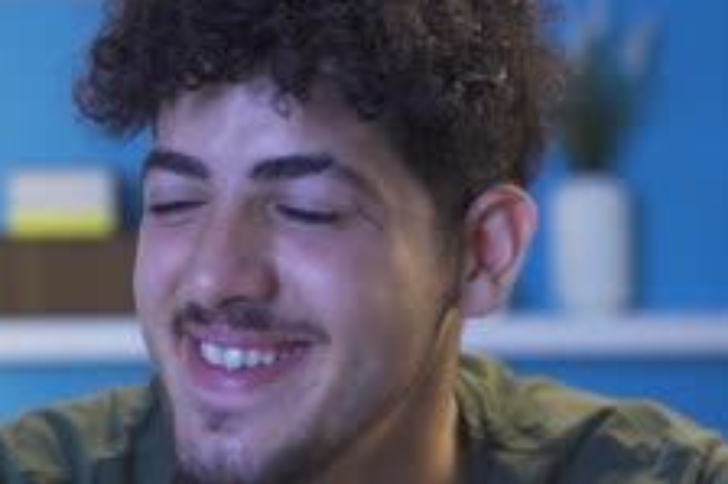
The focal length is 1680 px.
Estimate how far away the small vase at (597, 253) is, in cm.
287.3
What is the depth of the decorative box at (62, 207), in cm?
287.5
